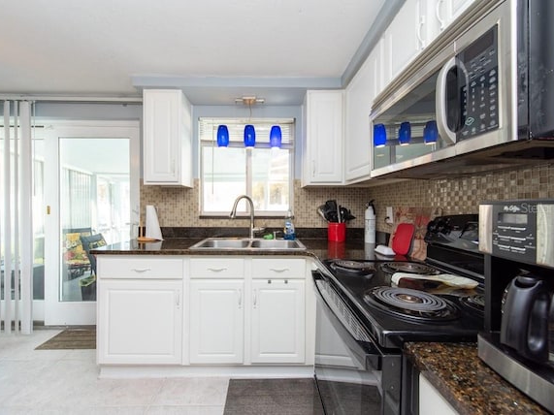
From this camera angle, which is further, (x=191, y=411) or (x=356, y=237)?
(x=356, y=237)

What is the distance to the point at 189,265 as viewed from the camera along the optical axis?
1855 millimetres

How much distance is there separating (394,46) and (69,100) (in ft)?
9.14

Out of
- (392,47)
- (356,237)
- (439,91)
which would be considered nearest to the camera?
(439,91)

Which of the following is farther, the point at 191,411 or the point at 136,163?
the point at 136,163

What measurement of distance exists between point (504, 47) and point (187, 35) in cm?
160

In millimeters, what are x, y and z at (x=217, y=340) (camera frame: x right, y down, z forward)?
(-414, 926, 1864)

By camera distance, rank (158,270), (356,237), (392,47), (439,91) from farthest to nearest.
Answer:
(356,237) > (158,270) > (392,47) > (439,91)

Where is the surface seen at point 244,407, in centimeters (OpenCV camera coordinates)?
(-20, 120, 161)

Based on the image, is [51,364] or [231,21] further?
[51,364]

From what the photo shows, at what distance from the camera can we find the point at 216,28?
1580mm

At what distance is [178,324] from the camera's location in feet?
6.04

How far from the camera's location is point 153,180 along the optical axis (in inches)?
85.5

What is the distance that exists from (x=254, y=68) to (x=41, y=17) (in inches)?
50.6

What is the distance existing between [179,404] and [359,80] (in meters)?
2.38

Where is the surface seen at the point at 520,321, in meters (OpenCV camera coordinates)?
(0.43, 0.20, 0.49)

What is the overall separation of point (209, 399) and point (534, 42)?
2.14m

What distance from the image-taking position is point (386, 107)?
130cm

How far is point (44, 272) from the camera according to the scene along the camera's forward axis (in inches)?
103

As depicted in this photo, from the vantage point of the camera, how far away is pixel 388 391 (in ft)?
2.30

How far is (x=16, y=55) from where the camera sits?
185 cm

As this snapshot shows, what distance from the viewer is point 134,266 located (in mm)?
1823

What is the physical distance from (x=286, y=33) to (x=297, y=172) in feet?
3.97
